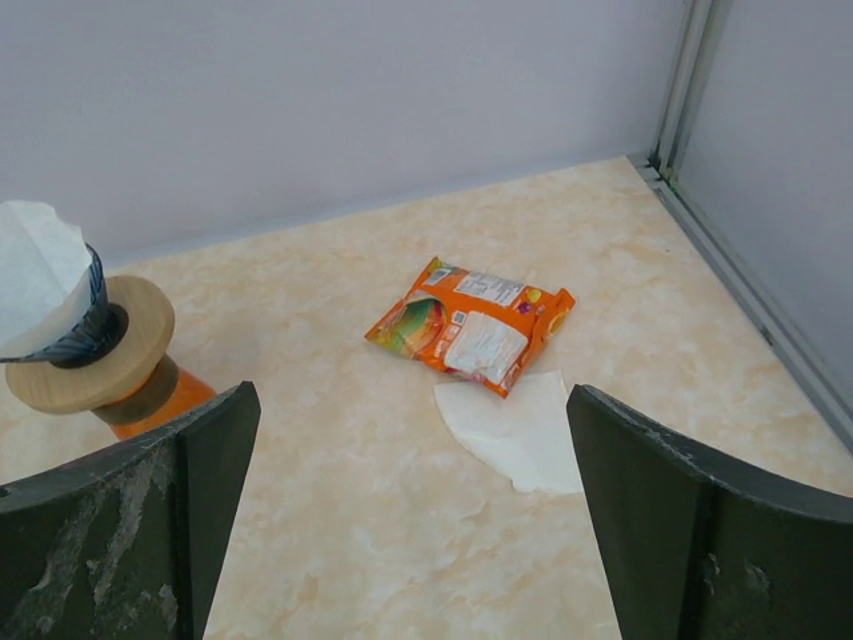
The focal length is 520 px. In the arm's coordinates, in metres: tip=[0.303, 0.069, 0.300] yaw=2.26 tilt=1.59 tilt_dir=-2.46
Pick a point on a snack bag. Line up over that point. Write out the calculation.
Snack bag: at (477, 327)
Spot straight below the gripper: (480, 620)
Gap right in the picture ≈ 0.017 m
Gap up in the picture ≈ 0.230 m
Picture right, in the arm's axes = (cos(yaw), sin(yaw)) = (cos(2.26), sin(2.26)) = (-0.636, 0.772)
Picture up, in the arm's axes = (-sin(yaw), cos(yaw)) = (-0.772, -0.636)
Move = gap right × picture right + gap up × picture up = 0.017 × (-0.636, 0.772) + 0.230 × (-0.772, -0.636) = (-0.188, -0.133) m
Goal = tip + move = (0.303, 0.069) + (-0.188, -0.133) = (0.115, -0.064) m
Distance to move = √((-0.188)² + (-0.133)²) = 0.230 m
Lined up before moving (within 0.02 m)? 0.230 ≥ 0.02, so no
